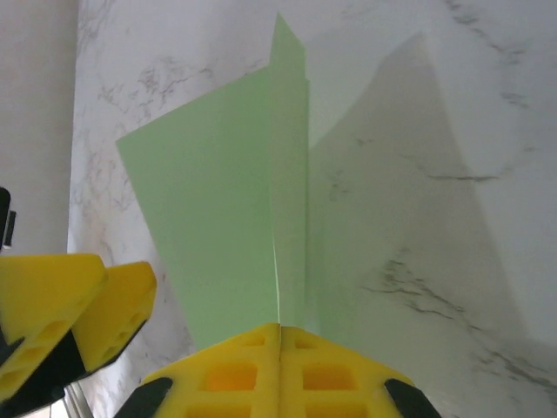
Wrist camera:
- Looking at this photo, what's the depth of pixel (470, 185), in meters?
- Its depth is about 0.098 m.
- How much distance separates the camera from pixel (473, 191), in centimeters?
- 9.7 cm or so.
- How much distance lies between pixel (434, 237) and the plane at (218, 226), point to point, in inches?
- ~2.7 in
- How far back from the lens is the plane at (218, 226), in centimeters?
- I'd estimate 11.5 cm.
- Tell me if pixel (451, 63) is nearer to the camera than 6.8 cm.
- no
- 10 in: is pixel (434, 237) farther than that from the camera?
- no
